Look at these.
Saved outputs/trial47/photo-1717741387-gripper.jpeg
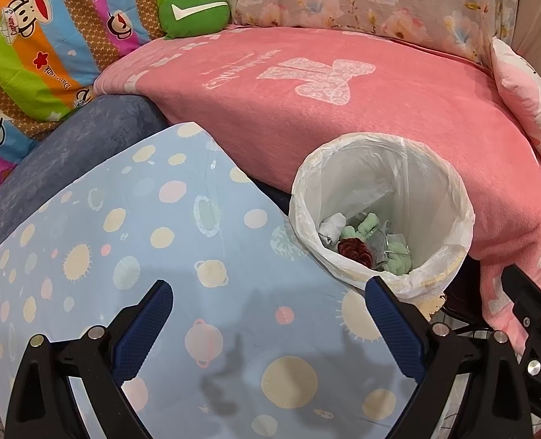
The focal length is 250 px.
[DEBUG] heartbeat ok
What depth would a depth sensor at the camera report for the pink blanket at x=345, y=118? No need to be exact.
15 in
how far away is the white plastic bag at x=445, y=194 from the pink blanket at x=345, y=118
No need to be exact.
8 in
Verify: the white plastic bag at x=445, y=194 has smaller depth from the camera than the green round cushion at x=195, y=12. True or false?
true
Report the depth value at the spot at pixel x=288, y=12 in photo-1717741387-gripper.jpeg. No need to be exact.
31 in
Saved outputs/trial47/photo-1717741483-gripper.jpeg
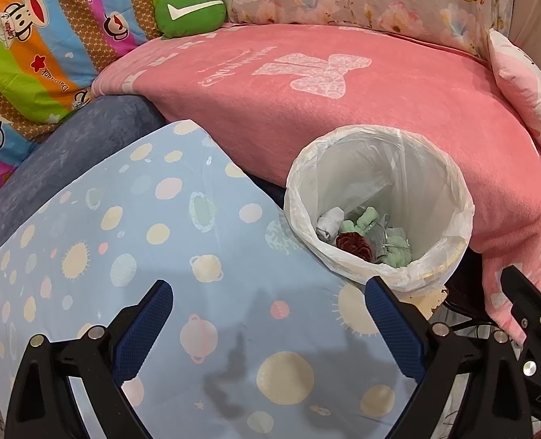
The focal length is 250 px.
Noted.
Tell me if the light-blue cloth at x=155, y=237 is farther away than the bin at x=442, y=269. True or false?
true
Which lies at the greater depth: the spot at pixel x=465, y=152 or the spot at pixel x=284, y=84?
the spot at pixel x=284, y=84
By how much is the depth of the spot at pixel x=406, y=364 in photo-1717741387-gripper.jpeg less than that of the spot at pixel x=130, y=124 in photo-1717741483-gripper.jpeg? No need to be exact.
22 in
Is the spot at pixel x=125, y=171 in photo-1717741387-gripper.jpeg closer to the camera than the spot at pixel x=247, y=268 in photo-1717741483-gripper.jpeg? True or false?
false
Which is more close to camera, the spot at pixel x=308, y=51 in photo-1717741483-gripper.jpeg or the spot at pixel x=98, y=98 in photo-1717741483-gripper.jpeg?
the spot at pixel x=308, y=51 in photo-1717741483-gripper.jpeg
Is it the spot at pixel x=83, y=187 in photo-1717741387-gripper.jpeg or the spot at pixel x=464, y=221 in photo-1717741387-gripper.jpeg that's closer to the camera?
the spot at pixel x=464, y=221 in photo-1717741387-gripper.jpeg
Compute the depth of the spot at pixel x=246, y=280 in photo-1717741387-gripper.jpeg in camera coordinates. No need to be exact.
10 in
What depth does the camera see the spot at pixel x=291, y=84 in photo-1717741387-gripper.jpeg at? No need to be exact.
17 in
